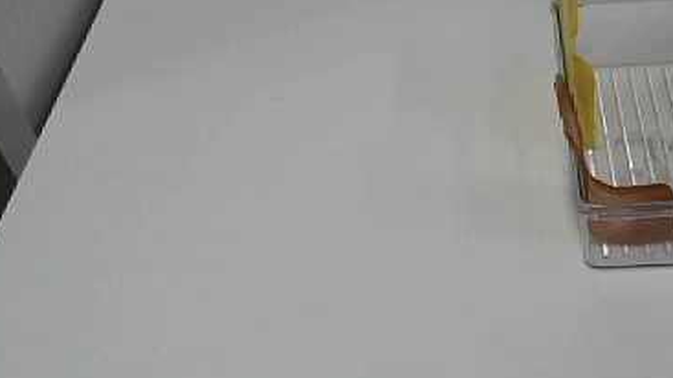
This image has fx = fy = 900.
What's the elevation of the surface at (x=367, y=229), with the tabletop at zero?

Approximately 0.000m.

